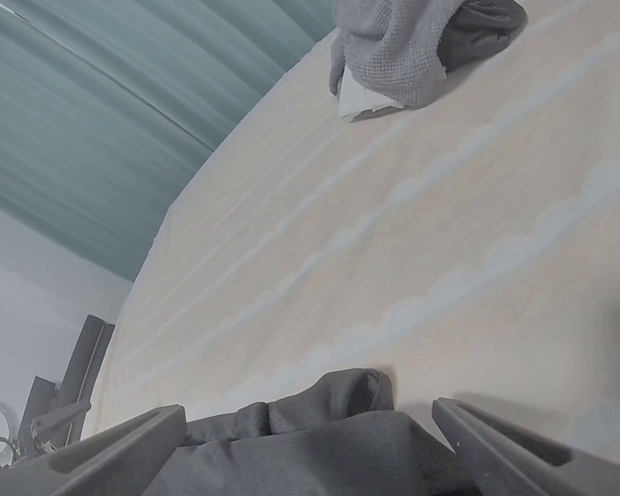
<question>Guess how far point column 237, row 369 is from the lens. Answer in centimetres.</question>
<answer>19.8 centimetres.</answer>
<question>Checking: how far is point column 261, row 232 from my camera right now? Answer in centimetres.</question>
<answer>30.0 centimetres.</answer>
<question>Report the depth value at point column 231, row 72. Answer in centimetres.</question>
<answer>117.4 centimetres.</answer>
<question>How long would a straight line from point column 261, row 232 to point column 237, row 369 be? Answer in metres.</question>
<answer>0.152 metres.</answer>
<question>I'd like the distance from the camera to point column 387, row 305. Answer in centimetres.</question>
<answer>13.6 centimetres.</answer>
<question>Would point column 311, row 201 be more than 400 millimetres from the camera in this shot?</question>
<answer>No.</answer>
